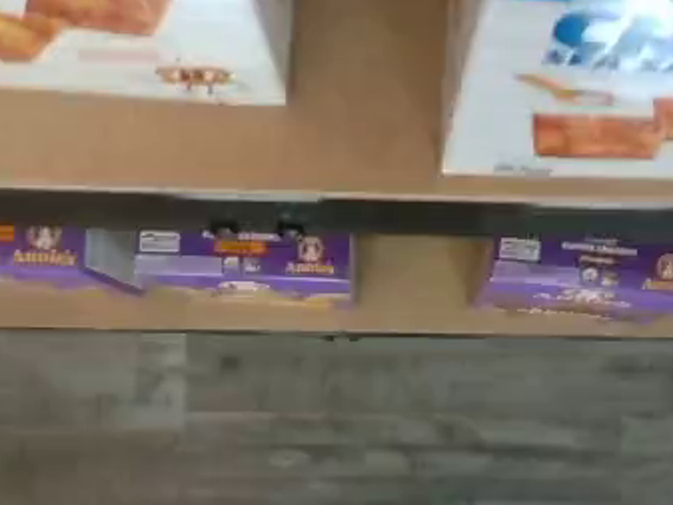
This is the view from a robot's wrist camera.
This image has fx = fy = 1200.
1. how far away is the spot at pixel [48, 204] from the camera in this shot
about 0.349 metres
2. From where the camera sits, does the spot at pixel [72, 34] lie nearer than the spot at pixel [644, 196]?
yes
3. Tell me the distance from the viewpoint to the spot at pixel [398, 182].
about 0.318 metres
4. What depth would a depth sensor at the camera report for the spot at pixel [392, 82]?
about 0.321 metres
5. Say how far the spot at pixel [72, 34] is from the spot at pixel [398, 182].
about 0.095 metres
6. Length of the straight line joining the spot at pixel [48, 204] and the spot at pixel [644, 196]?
about 0.166 metres
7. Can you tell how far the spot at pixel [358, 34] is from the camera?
about 0.322 metres
